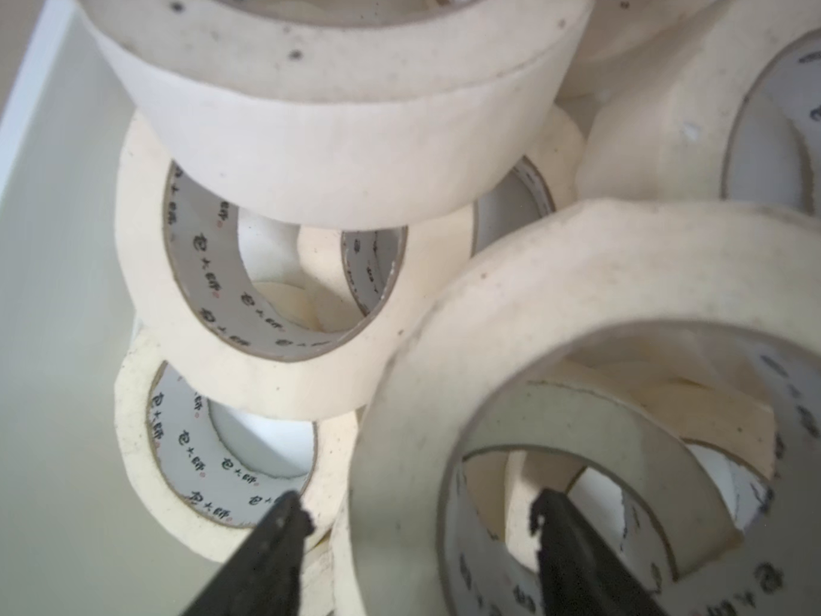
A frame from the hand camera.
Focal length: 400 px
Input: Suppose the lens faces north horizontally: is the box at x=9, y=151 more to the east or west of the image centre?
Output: west
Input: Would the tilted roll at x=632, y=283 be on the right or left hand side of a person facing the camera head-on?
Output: left
